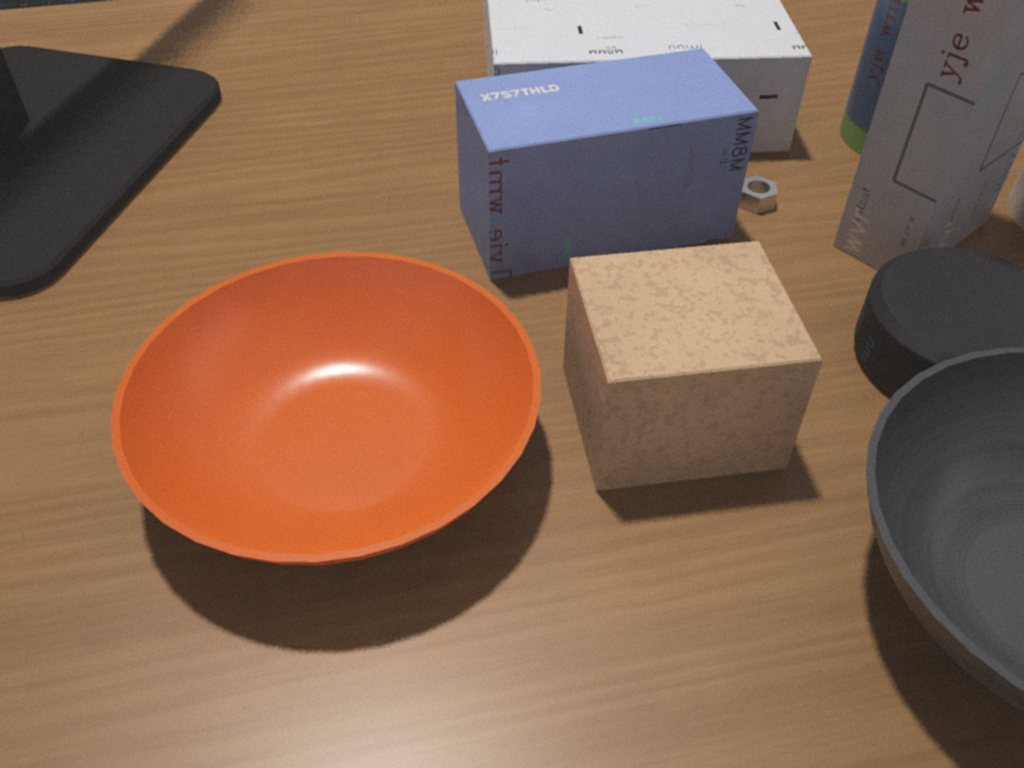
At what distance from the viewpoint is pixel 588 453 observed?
39.3 centimetres

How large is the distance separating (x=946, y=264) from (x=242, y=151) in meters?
0.386

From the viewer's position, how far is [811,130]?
57.8 centimetres

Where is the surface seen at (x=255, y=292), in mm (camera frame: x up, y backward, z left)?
(40, -419, 113)

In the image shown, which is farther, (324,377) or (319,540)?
(324,377)

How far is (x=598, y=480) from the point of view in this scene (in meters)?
0.381

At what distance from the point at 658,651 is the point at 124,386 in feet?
0.739

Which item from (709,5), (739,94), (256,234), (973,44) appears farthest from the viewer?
(709,5)

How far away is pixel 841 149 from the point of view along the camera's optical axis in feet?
1.848

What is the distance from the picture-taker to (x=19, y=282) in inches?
18.17

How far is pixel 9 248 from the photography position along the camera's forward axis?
0.477 metres

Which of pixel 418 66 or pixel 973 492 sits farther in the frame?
pixel 418 66

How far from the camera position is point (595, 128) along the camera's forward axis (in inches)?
17.18

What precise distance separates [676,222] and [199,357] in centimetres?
24.2

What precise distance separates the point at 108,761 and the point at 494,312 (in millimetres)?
219

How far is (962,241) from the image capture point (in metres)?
0.502

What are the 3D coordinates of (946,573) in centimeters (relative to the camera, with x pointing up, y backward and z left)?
(-7.1, -35.4, -16.2)
